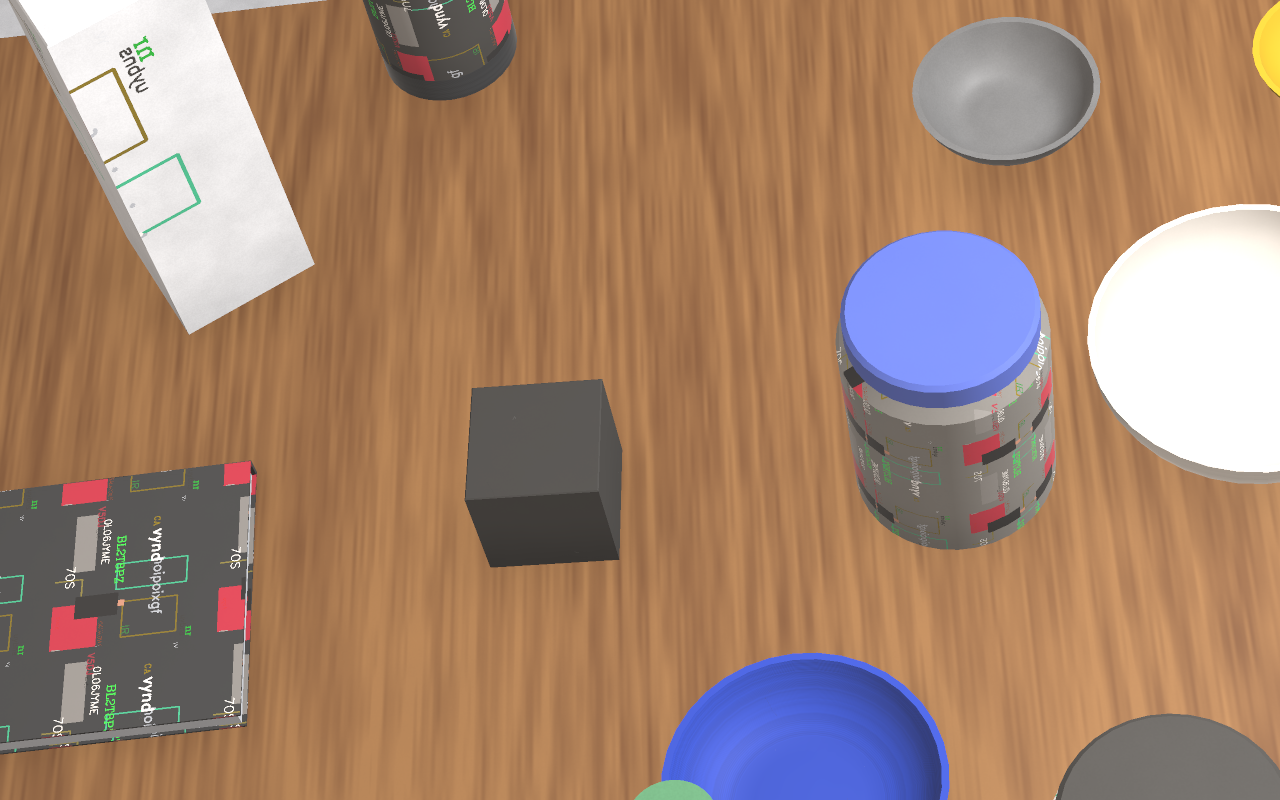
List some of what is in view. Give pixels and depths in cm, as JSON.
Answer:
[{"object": "block", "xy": [544, 473], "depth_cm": 114.8}]

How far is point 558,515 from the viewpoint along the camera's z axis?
1156 millimetres

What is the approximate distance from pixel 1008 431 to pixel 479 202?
33.1 cm

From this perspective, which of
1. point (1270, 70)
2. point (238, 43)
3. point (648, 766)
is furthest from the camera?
point (238, 43)

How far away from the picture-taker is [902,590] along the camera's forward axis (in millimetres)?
1156

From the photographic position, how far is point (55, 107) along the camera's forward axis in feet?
4.551

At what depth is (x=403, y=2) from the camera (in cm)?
129.2

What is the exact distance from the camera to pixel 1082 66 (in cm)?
127.4

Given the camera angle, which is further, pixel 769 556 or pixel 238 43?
pixel 238 43

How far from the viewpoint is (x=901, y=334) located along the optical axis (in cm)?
108.0

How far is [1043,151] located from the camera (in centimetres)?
124.3

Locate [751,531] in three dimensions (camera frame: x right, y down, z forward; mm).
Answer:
(49, 57, 1184)

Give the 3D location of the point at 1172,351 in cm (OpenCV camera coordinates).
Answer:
(23.5, -2.1, 119.8)

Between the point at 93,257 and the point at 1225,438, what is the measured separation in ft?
1.801

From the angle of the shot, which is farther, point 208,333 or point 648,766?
point 208,333

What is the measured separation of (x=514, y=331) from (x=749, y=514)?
0.504ft

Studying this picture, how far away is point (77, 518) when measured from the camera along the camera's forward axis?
122.8 centimetres

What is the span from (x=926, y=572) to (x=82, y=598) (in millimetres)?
372
